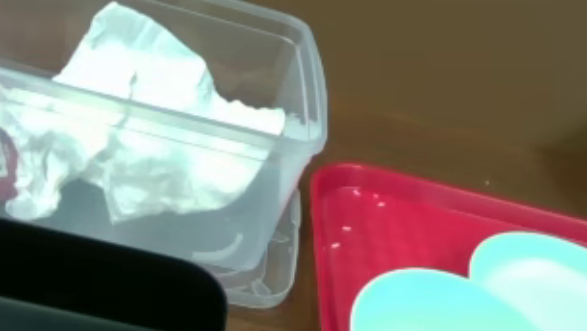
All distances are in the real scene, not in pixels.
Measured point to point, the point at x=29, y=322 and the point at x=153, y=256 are 0.065 metres apart.
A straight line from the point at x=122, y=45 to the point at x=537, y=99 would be 0.418 metres long.
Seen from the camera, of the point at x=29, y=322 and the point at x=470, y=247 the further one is the point at x=470, y=247.
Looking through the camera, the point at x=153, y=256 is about 0.297 metres away.
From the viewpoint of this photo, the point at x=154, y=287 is 0.302 metres away.
